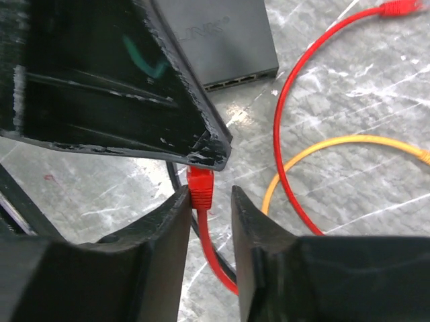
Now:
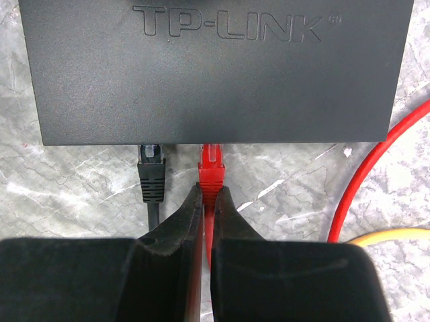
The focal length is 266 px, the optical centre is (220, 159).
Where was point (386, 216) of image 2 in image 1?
[320, 132]
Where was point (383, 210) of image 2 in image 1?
[316, 129]
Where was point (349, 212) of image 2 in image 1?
[290, 132]
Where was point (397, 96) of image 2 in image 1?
[296, 54]
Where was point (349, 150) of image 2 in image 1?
[276, 91]
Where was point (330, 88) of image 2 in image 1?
[236, 50]
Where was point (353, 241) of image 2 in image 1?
[300, 153]
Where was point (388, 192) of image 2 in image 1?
[314, 115]
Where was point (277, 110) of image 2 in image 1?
[211, 66]
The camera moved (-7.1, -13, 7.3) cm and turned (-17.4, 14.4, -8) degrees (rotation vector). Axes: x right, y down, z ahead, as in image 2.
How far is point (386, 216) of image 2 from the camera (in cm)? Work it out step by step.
Match in image 1: (320, 132)
Lens distortion: small
Corrected for the turn = (320, 132) rotated by (17.4, -14.4, 8) degrees = (261, 60)
Parallax in y = 60 − 216 = -156 px
Pixels from centre = 60 − 159 = -99 px
Depth = (focal length × move down − pixels from centre × move ahead) ÷ parallax = (266 × (-13) − (-99) × 7.3) ÷ (-156) = (-3458 − (-722.7)) ÷ (-156) = -2735.3 ÷ (-156) = 17.5 cm
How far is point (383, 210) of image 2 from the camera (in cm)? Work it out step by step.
Match in image 1: (316, 129)
Lens distortion: small
Corrected for the turn = (316, 129) rotated by (17.4, -14.4, 8) degrees = (258, 56)
Parallax in y = 56 − 210 = -154 px
Pixels from centre = 56 − 159 = -103 px
Depth = (focal length × move down − pixels from centre × move ahead) ÷ parallax = (266 × (-13) − (-103) × 7.3) ÷ (-154) = (-3458 − (-751.9)) ÷ (-154) = -2706.1 ÷ (-154) = 17.6 cm
